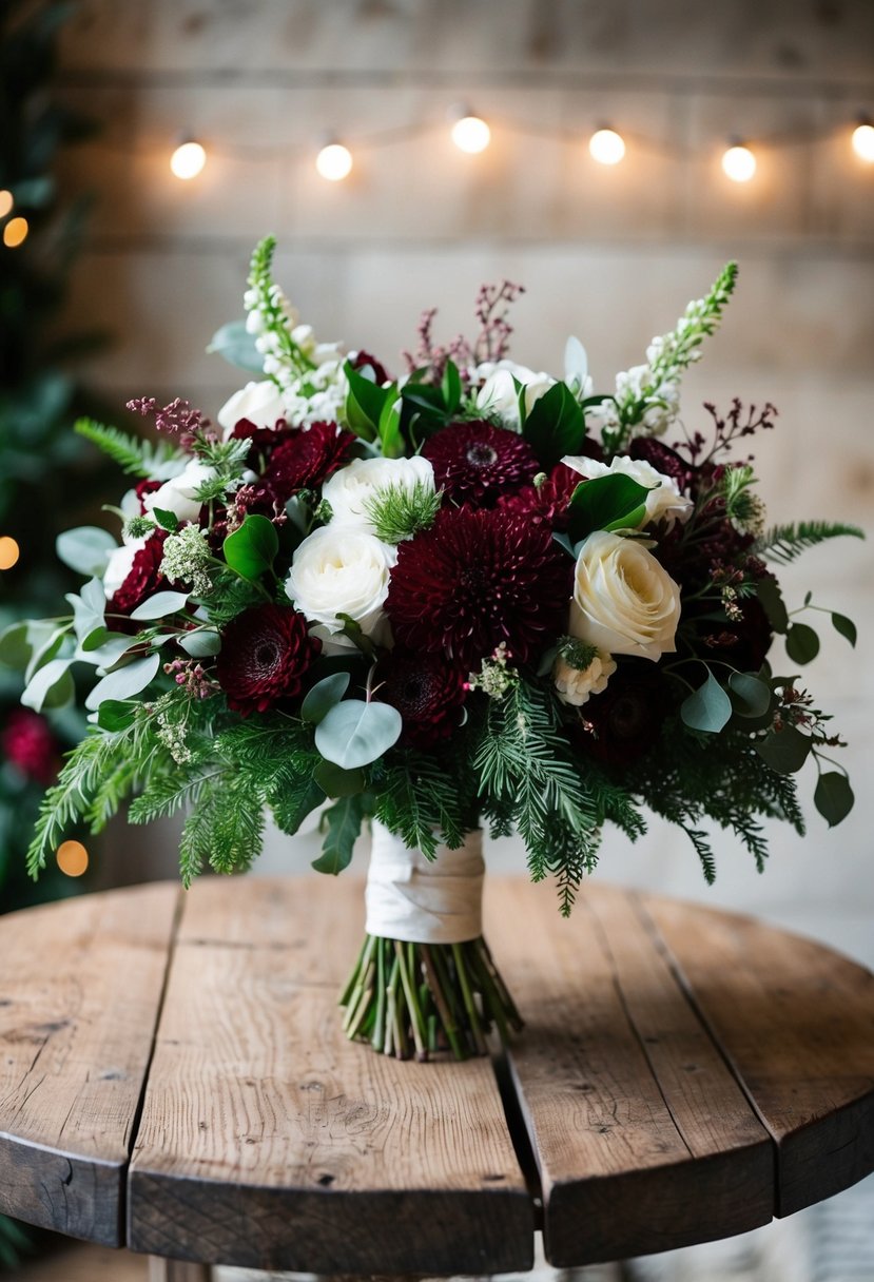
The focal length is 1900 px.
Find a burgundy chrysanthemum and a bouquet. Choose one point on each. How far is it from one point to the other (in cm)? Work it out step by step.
Burgundy chrysanthemum: at (479, 587), depth ≈ 96.3 cm
Bouquet: at (435, 629), depth ≈ 97.2 cm
Difference in the image plane ≈ 3.0 cm
Depth difference = 97.2 - 96.3 = 0.9 cm
Total distance = √(difference in the image plane² + depth difference²) = √(3.0² + 0.9²) = 3.1 cm
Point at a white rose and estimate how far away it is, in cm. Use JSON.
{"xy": [623, 599], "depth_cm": 96.2}
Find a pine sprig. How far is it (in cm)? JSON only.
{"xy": [129, 447], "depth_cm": 113.6}
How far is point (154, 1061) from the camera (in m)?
1.09
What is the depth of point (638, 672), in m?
1.01
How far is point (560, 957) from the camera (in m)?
1.27
